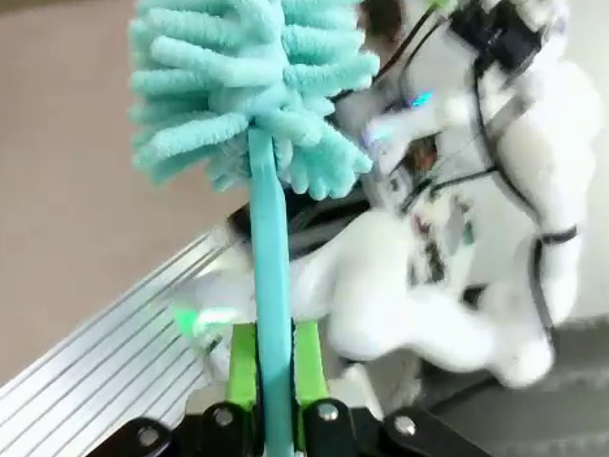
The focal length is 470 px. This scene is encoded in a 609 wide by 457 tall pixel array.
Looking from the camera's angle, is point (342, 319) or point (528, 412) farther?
point (528, 412)

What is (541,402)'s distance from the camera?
2.893 meters

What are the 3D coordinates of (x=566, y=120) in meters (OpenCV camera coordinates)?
(0.336, -0.138, 0.529)

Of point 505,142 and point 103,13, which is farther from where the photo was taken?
point 103,13

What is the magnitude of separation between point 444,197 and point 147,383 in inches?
77.38

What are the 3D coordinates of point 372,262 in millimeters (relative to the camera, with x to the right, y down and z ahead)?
(106, 52, 726)

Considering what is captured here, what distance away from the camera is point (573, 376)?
2.945m

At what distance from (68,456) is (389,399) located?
304.5cm

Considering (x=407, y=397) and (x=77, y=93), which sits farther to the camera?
(x=407, y=397)

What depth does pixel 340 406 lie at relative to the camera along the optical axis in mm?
111

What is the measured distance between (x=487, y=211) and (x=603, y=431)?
1741 millimetres

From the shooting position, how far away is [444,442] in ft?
0.329

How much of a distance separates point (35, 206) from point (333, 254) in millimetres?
470

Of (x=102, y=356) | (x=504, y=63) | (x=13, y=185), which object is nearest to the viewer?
(x=13, y=185)

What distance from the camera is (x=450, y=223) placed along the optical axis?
2419 mm

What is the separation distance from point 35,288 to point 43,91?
254mm

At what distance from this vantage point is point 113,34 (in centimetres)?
64.4

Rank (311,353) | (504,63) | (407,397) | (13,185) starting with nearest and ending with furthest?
1. (311,353)
2. (13,185)
3. (504,63)
4. (407,397)

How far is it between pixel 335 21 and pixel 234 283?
0.750 metres

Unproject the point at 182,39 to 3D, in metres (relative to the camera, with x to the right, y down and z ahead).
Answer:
(-0.034, -0.054, 0.124)

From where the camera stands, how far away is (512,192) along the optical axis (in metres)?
0.593

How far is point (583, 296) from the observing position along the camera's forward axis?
10.986ft

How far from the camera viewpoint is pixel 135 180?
645 millimetres
